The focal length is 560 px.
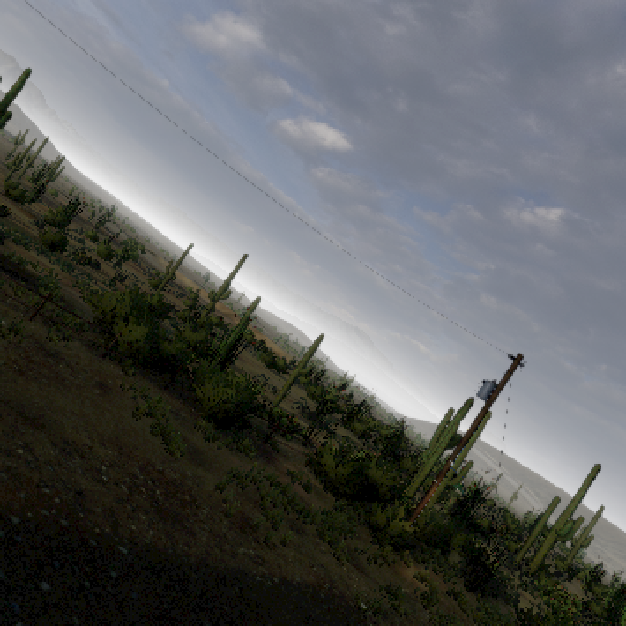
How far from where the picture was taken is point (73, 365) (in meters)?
14.0

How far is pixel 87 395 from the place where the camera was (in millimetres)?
13009

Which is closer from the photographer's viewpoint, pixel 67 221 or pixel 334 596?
pixel 334 596

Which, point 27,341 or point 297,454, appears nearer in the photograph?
point 27,341

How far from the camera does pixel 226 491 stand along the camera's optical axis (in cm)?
1429

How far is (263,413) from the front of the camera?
27667mm

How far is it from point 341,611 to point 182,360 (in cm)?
967

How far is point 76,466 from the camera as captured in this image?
9.55m

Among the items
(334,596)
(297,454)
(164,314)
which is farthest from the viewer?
(164,314)

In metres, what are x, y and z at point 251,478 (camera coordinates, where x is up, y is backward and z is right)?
(-4.25, -15.12, -1.69)

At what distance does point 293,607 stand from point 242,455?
7331 mm

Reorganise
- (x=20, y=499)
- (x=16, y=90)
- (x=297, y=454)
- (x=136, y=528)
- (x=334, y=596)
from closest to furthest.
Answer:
(x=20, y=499), (x=136, y=528), (x=334, y=596), (x=297, y=454), (x=16, y=90)

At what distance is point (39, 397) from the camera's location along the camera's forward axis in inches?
435

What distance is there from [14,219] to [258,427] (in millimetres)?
29165

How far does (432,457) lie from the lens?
33612 mm

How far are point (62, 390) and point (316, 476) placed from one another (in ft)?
39.0

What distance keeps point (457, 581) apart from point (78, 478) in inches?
730

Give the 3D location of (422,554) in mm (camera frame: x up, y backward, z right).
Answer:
(-8981, -23113, 3938)

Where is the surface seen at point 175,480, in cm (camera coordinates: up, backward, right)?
(-361, -1245, -305)

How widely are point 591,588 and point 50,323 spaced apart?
7452 cm

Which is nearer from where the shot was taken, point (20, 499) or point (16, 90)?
point (20, 499)

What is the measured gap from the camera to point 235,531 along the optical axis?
491 inches

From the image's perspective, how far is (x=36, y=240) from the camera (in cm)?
3656
